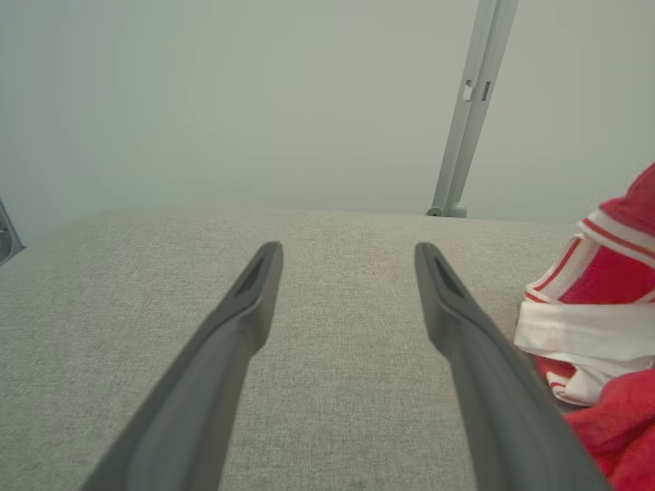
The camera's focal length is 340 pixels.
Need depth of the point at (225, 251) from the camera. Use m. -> 0.325 metres
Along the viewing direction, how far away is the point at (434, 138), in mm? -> 647 millimetres
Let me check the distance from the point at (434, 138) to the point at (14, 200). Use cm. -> 91.0 centimetres
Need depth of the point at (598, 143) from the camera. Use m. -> 0.657 metres
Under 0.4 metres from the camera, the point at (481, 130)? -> no
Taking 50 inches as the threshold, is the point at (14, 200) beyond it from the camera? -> no
